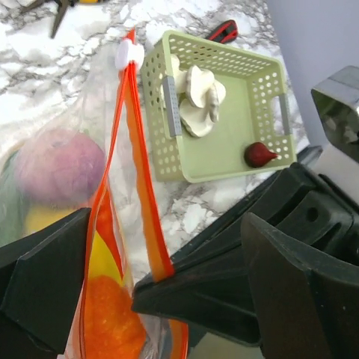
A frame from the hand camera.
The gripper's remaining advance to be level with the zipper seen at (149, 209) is 14 millimetres.
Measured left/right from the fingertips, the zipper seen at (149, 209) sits 9 millimetres to the left.
